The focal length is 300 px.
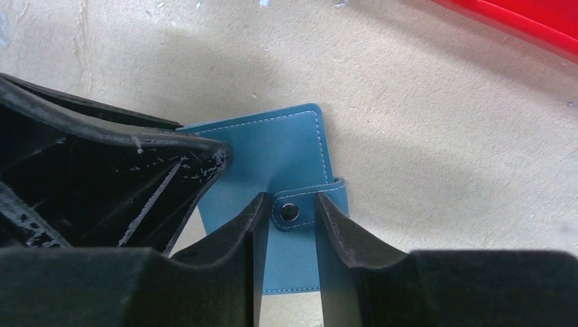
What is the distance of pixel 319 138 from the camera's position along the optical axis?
0.461 feet

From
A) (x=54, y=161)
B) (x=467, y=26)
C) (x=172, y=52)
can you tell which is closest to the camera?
(x=54, y=161)

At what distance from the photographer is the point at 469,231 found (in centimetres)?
16.6

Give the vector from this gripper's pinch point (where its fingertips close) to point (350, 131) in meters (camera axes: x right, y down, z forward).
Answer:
(0.031, -0.034, 0.006)

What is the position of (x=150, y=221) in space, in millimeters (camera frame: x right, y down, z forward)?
(-55, 20, 112)

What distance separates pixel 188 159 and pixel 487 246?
167 mm

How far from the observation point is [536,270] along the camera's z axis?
3.3 cm

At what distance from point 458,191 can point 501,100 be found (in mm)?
50

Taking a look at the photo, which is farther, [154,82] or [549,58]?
[154,82]

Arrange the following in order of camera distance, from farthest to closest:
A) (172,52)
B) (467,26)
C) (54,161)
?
(172,52)
(467,26)
(54,161)

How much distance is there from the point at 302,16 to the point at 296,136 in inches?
2.27

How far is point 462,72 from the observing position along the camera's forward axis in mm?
139

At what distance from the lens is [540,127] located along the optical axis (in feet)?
0.47

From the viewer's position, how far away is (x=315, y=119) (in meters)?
0.14

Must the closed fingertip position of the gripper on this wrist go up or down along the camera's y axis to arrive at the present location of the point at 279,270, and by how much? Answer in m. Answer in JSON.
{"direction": "down", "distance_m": 0.042}

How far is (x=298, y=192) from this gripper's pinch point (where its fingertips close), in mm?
5

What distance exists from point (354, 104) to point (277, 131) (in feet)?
0.14

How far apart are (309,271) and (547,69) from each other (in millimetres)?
152

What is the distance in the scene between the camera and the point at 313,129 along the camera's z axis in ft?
0.46

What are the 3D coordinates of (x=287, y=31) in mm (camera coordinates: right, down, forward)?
(-3, -67, 144)

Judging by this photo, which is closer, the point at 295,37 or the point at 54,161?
the point at 54,161

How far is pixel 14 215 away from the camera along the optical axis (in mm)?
62

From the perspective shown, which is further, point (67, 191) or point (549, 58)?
point (549, 58)

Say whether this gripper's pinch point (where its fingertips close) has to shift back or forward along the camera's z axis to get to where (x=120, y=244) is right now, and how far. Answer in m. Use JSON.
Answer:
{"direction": "back", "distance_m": 0.051}

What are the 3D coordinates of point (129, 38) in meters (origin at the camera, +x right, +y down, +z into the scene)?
(-0.087, -0.069, 0.155)

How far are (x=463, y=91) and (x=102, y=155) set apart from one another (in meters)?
0.15

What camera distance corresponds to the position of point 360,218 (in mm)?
172
